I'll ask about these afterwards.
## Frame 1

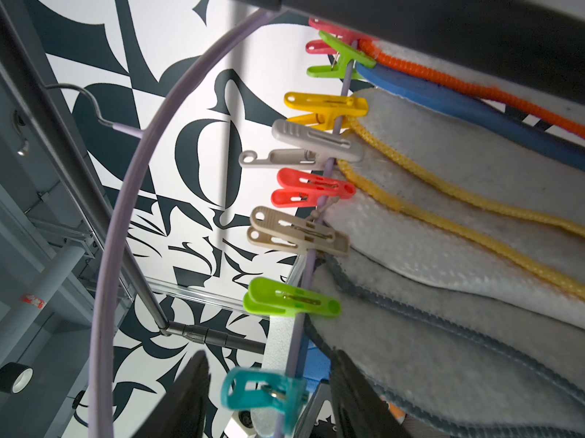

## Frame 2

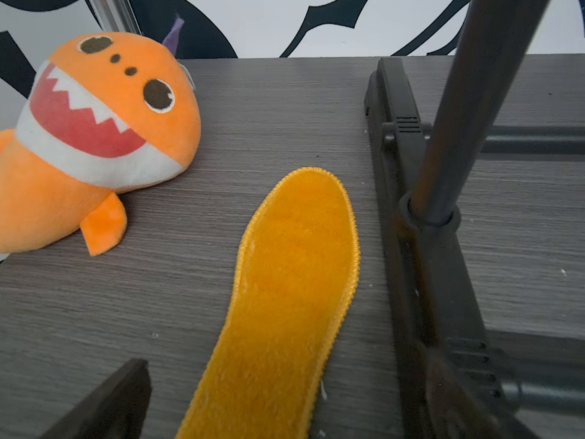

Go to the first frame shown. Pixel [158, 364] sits 764 mm from the camera.
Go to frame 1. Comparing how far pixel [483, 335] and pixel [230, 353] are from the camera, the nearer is pixel [483, 335].
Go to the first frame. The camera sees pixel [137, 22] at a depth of 327 mm.
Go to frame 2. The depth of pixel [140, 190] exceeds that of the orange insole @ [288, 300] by 74 mm.
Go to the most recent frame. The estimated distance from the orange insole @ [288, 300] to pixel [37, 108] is 196 mm.
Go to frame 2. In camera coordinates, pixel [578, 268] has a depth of 174 mm.
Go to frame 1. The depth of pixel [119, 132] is 452 mm.
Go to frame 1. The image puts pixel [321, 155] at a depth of 150 mm.
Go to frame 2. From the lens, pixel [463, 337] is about 120 mm away.
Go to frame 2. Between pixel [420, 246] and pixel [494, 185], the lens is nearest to pixel [420, 246].
